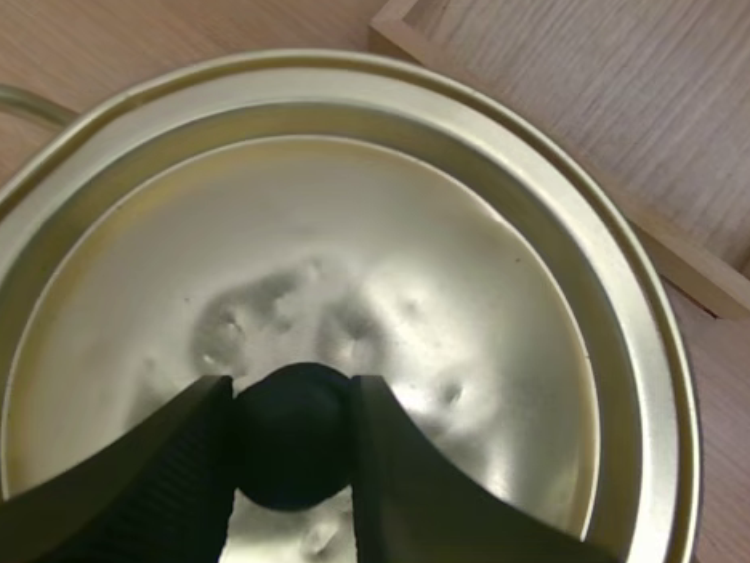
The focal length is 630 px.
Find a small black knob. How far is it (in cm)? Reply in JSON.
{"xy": [292, 445], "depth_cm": 11.6}
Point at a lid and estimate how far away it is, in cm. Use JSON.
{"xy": [318, 249], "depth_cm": 14.7}
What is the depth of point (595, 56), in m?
0.222
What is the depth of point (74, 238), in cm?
14.6
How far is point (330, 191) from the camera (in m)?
0.149
